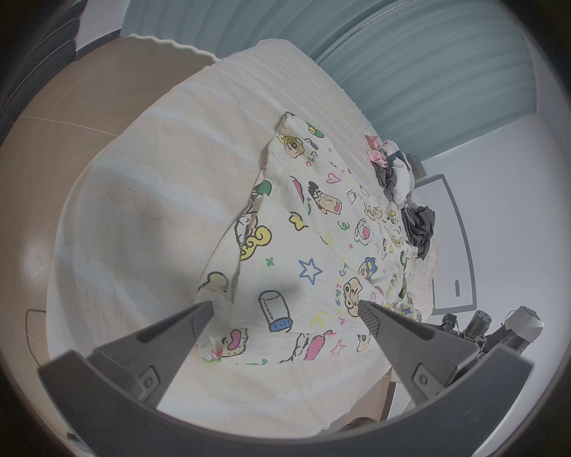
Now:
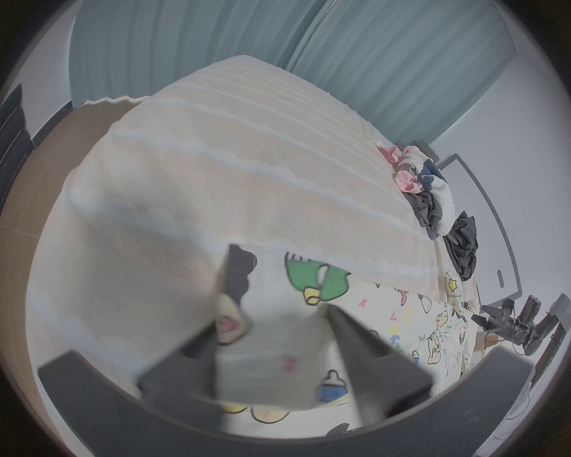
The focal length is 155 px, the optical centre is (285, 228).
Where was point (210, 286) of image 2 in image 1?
[279, 117]
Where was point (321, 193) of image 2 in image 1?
[317, 123]
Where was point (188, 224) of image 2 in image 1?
[273, 102]
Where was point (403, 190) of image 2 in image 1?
[372, 160]
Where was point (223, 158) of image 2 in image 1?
[282, 93]
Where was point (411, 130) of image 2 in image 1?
[407, 143]
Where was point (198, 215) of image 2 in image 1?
[276, 102]
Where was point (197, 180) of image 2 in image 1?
[274, 95]
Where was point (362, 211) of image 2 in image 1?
[336, 141]
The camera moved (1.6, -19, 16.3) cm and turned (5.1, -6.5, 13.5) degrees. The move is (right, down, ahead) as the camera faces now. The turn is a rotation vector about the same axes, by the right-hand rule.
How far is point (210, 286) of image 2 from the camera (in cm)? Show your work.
Same point in image 1: (279, 117)
Lens distortion: too large to triangulate
Estimated depth: about 7.6 cm
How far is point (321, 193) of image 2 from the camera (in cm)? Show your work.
Same point in image 1: (317, 123)
Lens distortion: too large to triangulate
Estimated depth: about 15.7 cm
